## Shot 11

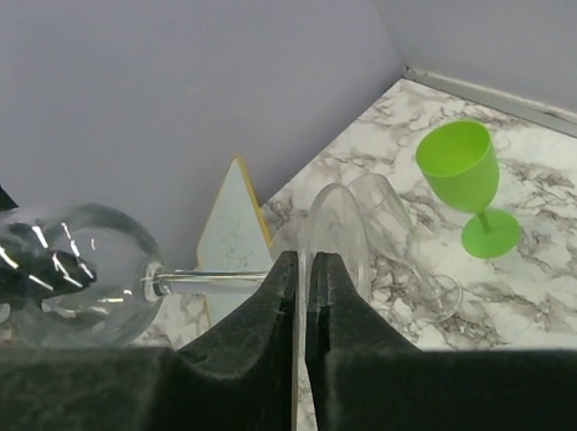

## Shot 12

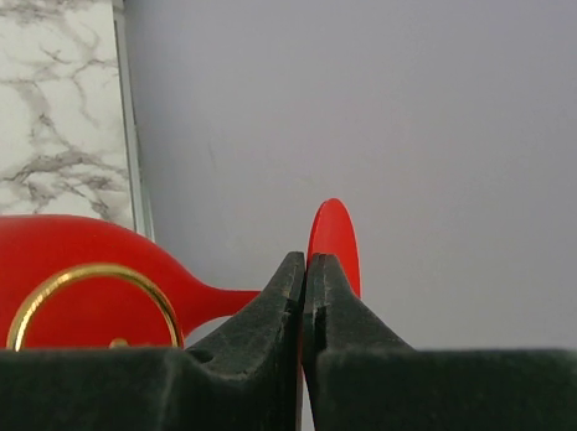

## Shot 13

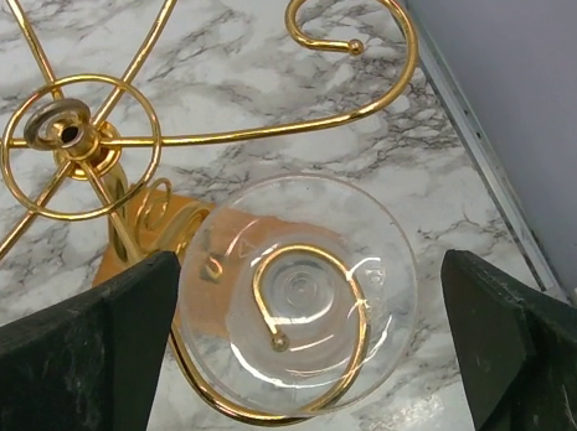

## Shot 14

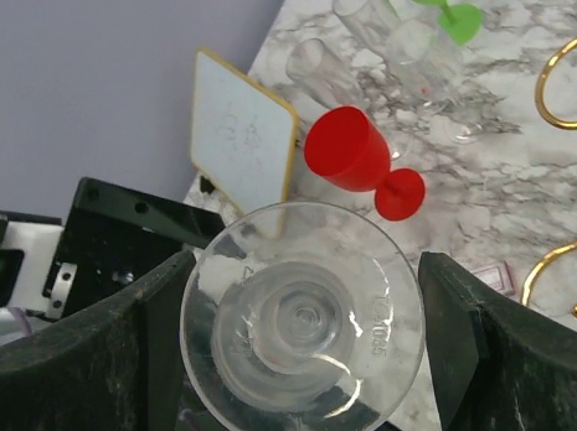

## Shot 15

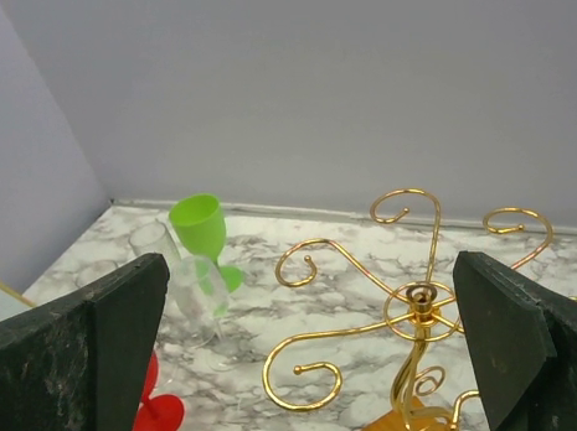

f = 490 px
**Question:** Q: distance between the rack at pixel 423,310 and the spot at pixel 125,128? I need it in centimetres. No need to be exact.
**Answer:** ~87 centimeters

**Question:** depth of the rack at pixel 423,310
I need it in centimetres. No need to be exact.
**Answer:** ~35 centimeters

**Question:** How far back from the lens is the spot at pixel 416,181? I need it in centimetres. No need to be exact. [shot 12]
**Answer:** ~39 centimeters

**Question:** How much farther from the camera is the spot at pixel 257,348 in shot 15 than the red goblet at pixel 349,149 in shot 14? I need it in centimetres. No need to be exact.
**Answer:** 25 centimeters

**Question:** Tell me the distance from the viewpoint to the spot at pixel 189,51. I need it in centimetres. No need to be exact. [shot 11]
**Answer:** ~78 centimeters

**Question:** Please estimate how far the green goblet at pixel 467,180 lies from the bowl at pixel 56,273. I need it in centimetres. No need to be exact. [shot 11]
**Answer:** ~40 centimeters

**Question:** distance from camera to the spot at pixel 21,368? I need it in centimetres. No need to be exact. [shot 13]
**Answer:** ~8 centimeters

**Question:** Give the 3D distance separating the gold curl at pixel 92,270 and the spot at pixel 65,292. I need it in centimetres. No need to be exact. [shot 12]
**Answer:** ~1 centimeter

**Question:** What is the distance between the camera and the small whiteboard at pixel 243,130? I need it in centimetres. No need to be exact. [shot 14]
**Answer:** ~73 centimeters

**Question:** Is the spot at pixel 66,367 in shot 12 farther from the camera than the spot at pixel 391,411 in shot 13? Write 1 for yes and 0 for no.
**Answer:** 0

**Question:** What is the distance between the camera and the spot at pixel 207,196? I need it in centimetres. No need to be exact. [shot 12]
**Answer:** ~55 centimeters

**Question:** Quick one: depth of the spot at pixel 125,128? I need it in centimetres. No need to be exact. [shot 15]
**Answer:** ~105 centimeters

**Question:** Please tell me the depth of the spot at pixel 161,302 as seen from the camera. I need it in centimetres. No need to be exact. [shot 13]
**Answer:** ~14 centimeters

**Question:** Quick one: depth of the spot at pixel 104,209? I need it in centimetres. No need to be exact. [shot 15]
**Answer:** ~122 centimeters

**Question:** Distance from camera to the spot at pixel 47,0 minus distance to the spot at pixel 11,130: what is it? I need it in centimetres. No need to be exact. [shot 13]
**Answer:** ~38 centimeters

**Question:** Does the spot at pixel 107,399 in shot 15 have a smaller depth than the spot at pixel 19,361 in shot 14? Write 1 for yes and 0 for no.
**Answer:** 0

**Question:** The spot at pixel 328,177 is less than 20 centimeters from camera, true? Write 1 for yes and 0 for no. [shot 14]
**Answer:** 0

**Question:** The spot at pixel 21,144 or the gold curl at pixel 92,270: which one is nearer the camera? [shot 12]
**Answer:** The gold curl at pixel 92,270

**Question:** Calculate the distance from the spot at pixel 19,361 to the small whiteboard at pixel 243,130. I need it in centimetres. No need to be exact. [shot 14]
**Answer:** ~67 centimeters

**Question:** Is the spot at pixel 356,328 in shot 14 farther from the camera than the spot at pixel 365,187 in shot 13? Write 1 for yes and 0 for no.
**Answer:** 0

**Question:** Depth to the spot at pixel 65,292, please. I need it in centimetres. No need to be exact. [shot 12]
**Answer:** ~18 centimeters

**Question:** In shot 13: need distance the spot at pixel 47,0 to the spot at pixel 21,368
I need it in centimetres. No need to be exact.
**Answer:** ~60 centimeters

